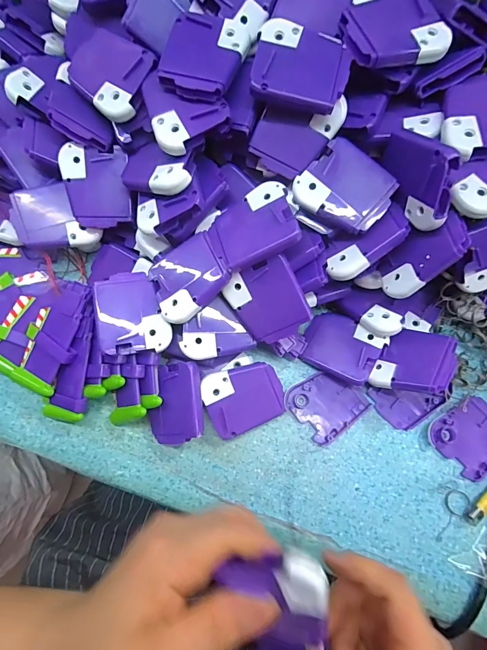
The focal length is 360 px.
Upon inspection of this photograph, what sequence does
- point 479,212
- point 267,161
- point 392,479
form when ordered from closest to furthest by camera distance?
1. point 479,212
2. point 267,161
3. point 392,479

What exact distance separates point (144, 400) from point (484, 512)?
269mm

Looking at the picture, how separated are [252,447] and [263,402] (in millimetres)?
39

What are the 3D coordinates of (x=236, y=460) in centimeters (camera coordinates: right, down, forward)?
(-0.5, 10.9, 29.1)

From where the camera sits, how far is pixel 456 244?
0.23 meters

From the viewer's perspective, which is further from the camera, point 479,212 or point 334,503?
point 334,503

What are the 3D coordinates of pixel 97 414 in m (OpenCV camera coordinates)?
(-0.119, 0.073, 0.296)

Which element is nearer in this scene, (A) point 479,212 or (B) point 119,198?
(A) point 479,212

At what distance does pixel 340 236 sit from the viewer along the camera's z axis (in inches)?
10.64

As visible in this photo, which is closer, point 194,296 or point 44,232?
point 194,296

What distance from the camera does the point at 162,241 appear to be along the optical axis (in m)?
0.29

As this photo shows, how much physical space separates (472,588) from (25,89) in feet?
1.61

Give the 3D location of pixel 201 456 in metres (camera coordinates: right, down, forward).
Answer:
(-0.034, 0.106, 0.292)

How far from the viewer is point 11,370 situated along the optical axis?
282 mm

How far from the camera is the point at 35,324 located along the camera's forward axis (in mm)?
288

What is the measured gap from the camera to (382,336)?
29.1 centimetres

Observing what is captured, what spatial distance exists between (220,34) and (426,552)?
1.315ft

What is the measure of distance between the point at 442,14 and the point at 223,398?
0.30m

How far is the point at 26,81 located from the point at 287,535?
0.39 m

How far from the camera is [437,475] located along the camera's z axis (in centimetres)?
29.1

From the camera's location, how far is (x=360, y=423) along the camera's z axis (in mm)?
302

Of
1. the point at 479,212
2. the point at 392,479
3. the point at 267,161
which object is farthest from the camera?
the point at 392,479

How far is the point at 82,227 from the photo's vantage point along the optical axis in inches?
11.58
